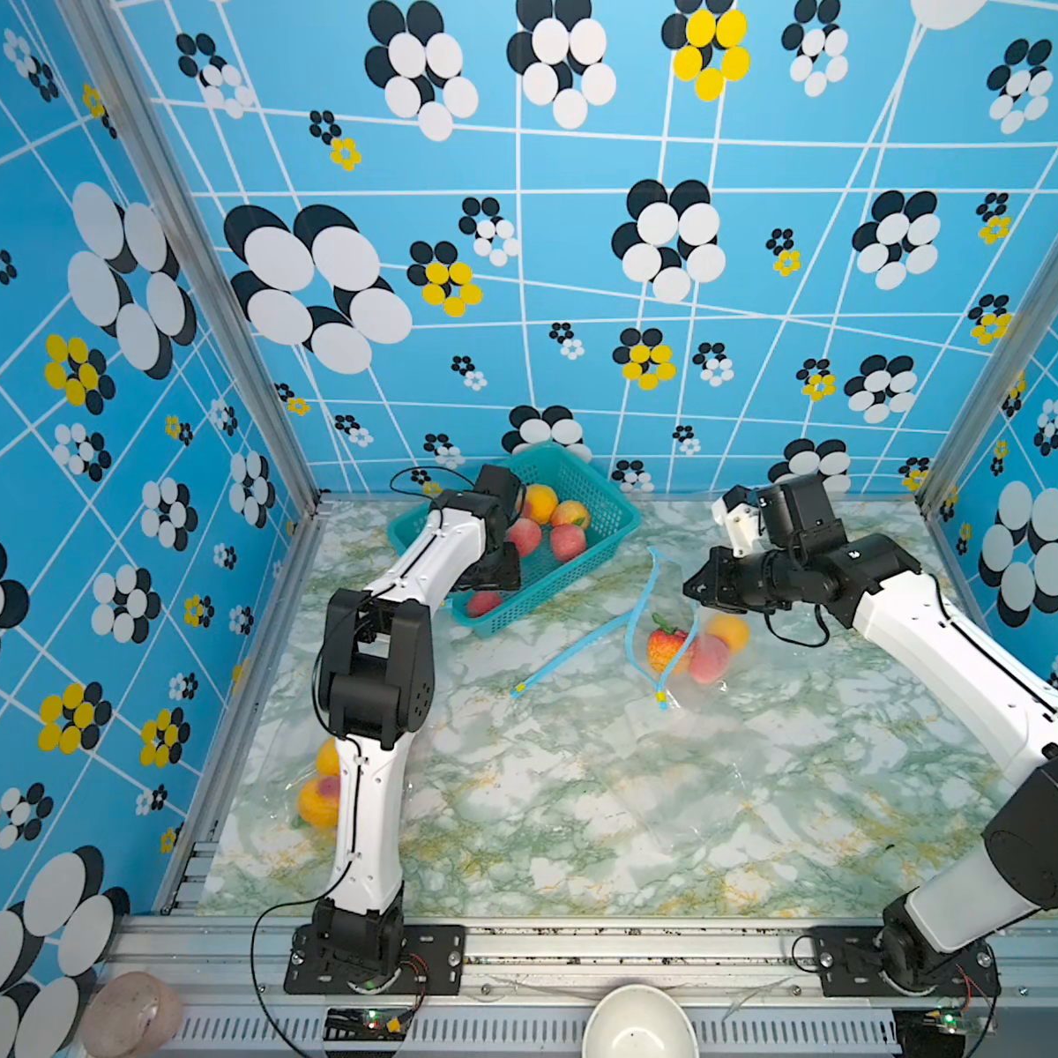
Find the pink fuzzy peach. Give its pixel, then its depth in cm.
(711, 659), 87.9 cm
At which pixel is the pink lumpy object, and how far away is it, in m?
(132, 1012), 0.711 m
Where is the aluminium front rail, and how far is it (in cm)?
(534, 982), 74.4 cm
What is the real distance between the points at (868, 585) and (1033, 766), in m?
0.176
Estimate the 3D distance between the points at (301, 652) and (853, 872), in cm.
84.7
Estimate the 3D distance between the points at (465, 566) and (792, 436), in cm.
71.4
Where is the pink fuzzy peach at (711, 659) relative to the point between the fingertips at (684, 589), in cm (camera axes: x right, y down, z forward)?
4.6, 9.7, 5.8
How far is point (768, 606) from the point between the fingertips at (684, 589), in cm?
13.5
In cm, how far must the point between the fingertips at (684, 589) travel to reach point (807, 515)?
22.5
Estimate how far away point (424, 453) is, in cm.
120.0
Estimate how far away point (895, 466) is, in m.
1.213
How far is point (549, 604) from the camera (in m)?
1.081
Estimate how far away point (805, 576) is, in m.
0.603
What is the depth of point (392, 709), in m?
0.589
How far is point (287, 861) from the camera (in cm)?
82.8
